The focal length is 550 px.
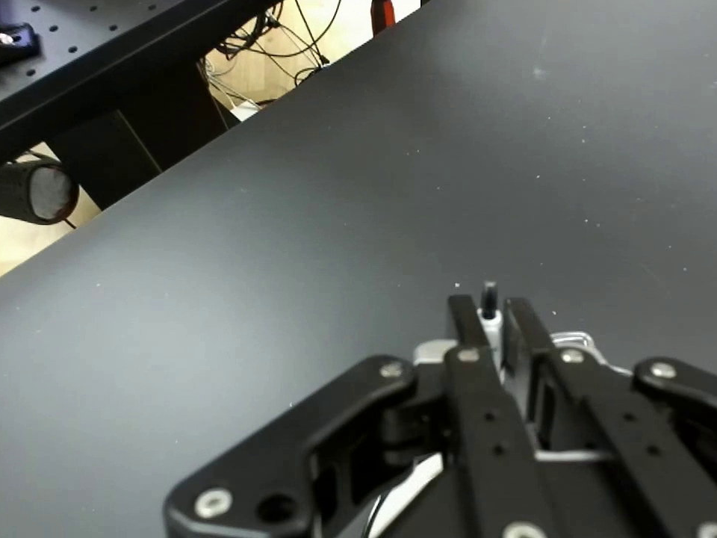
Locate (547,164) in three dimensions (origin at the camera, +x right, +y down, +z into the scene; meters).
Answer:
(0.131, -0.072, 0.371)

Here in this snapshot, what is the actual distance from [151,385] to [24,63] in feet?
0.759

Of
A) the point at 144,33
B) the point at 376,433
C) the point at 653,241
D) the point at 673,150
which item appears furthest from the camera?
the point at 144,33

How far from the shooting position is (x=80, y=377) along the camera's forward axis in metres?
0.337

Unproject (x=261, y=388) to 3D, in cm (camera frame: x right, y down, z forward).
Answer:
(-5.6, 6.9, 32.0)

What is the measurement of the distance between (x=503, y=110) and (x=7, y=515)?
1.297 ft

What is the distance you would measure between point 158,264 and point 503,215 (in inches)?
8.98

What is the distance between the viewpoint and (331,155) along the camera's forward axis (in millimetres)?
395

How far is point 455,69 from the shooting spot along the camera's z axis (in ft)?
1.388

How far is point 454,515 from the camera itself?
82mm

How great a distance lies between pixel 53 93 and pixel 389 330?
0.273m

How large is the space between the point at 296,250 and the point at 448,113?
0.506ft

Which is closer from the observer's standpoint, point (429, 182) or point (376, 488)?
point (376, 488)

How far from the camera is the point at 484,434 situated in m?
0.092

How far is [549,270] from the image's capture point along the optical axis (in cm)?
33.3

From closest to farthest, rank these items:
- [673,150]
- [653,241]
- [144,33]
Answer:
[653,241], [673,150], [144,33]

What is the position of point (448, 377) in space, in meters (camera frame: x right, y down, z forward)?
(0.020, 0.024, 0.119)

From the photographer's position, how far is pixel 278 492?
0.087 metres

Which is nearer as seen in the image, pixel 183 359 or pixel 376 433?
pixel 376 433

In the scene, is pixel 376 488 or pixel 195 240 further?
pixel 195 240

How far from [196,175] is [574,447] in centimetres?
35.0

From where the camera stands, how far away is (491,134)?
389mm

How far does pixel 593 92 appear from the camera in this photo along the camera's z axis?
397 mm
